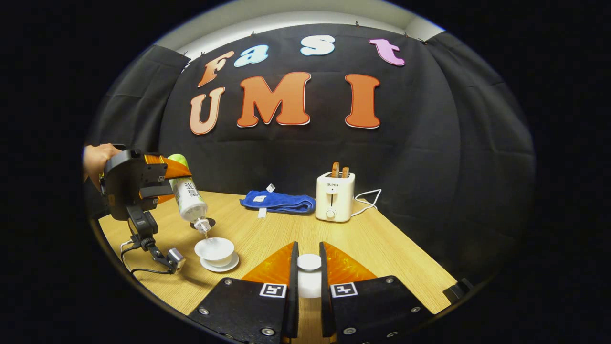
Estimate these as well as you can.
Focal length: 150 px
The cream toaster at (335,197) or the folded blue towel at (279,201), which one's closer? -> the cream toaster
Does the cream toaster at (335,197) measure less than 5.5 centimetres from side to side? -> no
